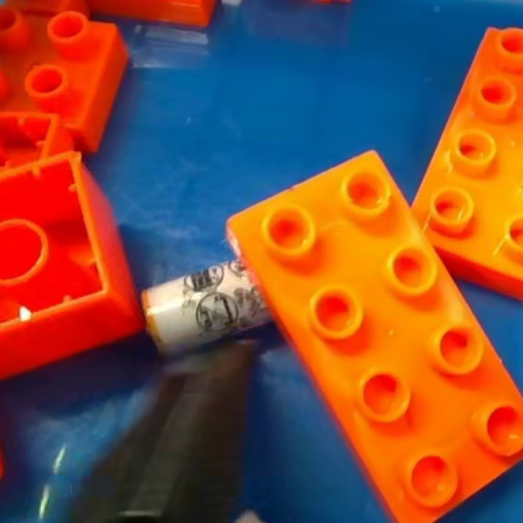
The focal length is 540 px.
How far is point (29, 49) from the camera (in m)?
0.122
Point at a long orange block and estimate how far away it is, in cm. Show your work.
Location: (386, 337)
Opposite edges: (297, 186), (476, 491)
Size in the image = √((476 − 297)² + (491 − 186)²) = 354 px
Physical size ≈ 6.4 cm
Distance = focal length × physical size / size in the image = 540 × 6.4 / 354 = 9.8 cm
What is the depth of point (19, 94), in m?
0.118
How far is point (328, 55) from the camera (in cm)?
13.8
